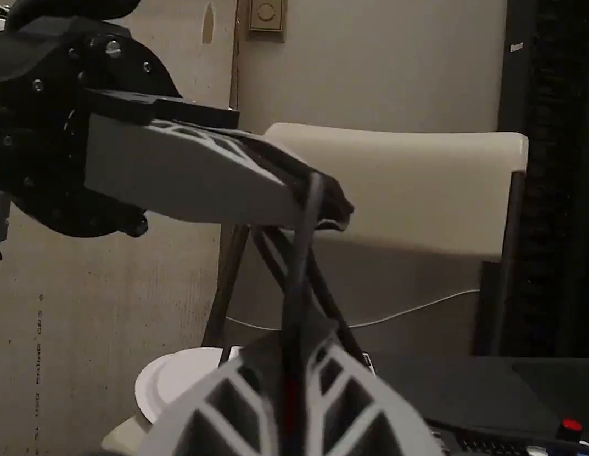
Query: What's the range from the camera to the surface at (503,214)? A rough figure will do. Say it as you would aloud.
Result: eighty-one centimetres
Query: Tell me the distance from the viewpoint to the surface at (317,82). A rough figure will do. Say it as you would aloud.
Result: one hundred fifteen centimetres
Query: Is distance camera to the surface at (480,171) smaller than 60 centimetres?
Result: no
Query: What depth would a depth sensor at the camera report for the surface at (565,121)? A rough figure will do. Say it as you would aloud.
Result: one hundred five centimetres
